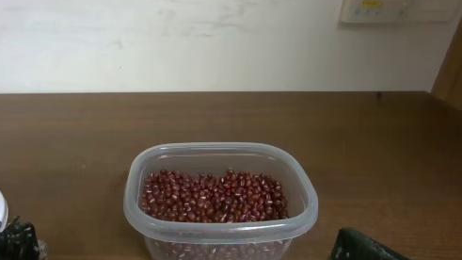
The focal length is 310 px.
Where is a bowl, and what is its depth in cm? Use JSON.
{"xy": [189, 246], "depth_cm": 24.5}
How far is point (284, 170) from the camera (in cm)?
29.9
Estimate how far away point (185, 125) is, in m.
0.51
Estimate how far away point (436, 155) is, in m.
0.44
